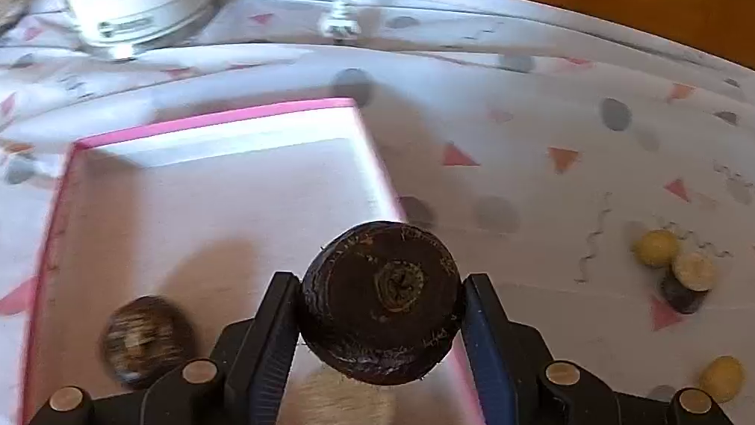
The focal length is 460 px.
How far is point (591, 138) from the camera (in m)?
0.33
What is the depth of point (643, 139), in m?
0.34
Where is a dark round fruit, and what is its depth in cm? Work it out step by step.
Location: (384, 295)
Opposite edges: (345, 374), (419, 228)
Apparent size = √((419 − 345)² + (374 − 228)²) = 164 px
Real size ≈ 4.2 cm
Depth = focal length × real size ÷ apparent size = 460 × 4.2 ÷ 164 = 11.8 cm
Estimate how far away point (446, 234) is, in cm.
25.3
